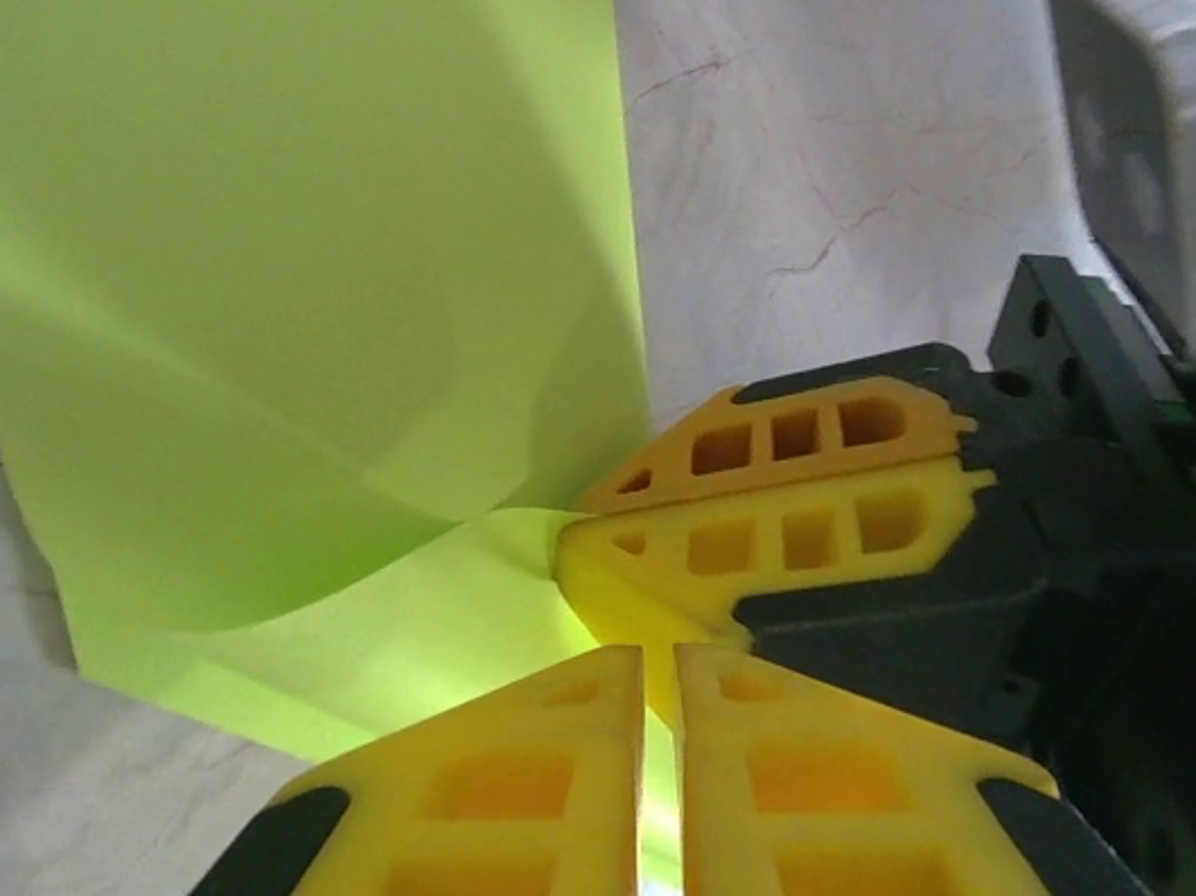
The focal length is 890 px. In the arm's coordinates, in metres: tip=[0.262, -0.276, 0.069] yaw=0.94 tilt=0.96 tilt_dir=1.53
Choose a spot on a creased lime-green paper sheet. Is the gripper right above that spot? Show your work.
Creased lime-green paper sheet: at (285, 179)
Going straight down, the gripper lands at: (393, 614)
Gap right in the picture ≈ -0.017 m
Gap up in the picture ≈ 0.058 m
Picture right, in the arm's axes = (cos(yaw), sin(yaw)) = (cos(0.94), sin(0.94)) = (0.590, 0.808)
Picture up, in the arm's axes = (-sin(yaw), cos(yaw)) = (-0.808, 0.590)
Move = gap right × picture right + gap up × picture up = -0.017 × (0.590, 0.808) + 0.058 × (-0.808, 0.590) = (-0.057, 0.020) m
Target = tip + move = (0.262, -0.276) + (-0.057, 0.020) = (0.205, -0.256) m
Distance to move = √((-0.057)² + 0.020²) = 0.060 m
Lined up (within 0.02 m)? 0.060 ≥ 0.02, so no
